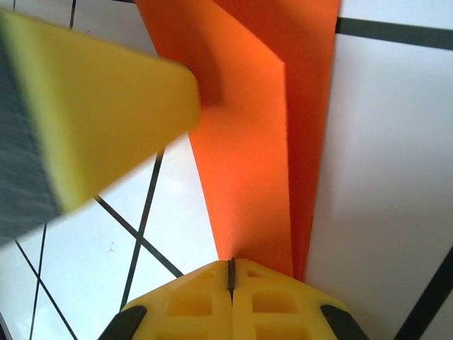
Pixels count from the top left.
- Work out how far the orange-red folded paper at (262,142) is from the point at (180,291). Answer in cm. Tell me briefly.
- Straight line: 4.7cm.
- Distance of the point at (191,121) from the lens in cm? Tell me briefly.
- 7.2cm, roughly.
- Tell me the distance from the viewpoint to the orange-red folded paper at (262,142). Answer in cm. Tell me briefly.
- 8.3cm.
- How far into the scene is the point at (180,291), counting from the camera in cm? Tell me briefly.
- Roughly 7.1cm from the viewpoint.
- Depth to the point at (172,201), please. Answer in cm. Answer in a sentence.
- It's roughly 11.5cm from the lens.
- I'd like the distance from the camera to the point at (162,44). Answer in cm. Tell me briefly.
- Roughly 10.7cm from the viewpoint.
